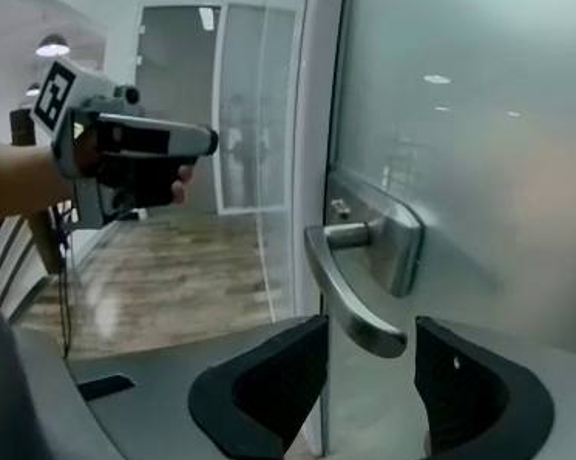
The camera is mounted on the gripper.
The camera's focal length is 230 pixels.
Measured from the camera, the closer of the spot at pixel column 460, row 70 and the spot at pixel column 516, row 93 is the spot at pixel column 516, row 93.
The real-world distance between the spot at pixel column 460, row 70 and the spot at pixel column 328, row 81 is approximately 16.4 centimetres.
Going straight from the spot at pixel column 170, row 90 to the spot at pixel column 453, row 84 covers 261.2 centimetres.
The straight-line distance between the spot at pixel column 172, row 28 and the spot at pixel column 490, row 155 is 277.7 centimetres.
